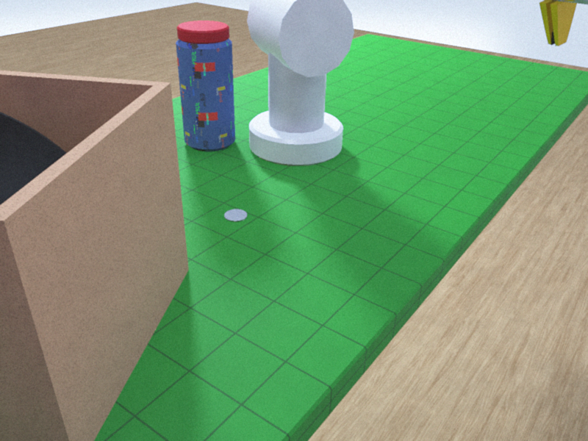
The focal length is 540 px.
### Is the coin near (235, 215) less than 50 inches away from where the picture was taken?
Yep

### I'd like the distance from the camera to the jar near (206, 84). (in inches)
Somewhere near 25.8 inches.

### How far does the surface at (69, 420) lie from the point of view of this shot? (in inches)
Somewhere near 11.8 inches.

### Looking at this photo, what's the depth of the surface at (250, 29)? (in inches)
About 26.3 inches from the camera.

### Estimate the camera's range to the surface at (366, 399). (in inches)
About 54.0 inches.

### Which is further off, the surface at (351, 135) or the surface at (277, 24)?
The surface at (351, 135), it's more distant.

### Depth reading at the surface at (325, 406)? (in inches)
About 14.8 inches.

